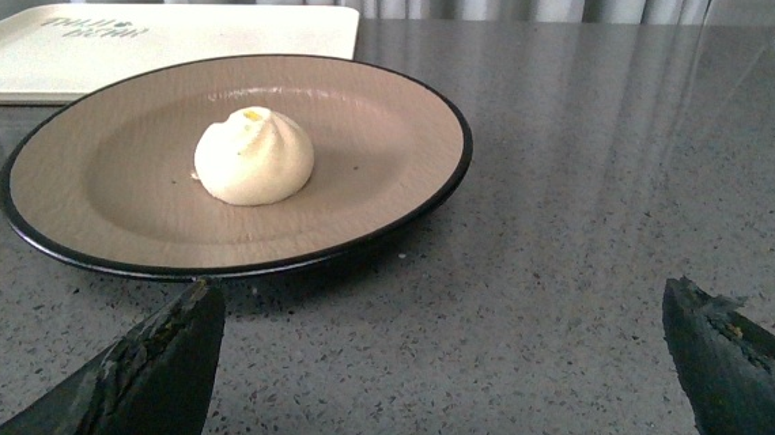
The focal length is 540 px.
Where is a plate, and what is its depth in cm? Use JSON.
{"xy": [98, 189], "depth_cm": 25.8}
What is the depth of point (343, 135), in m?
0.33
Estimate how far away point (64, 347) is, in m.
0.22
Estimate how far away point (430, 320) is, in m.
0.23
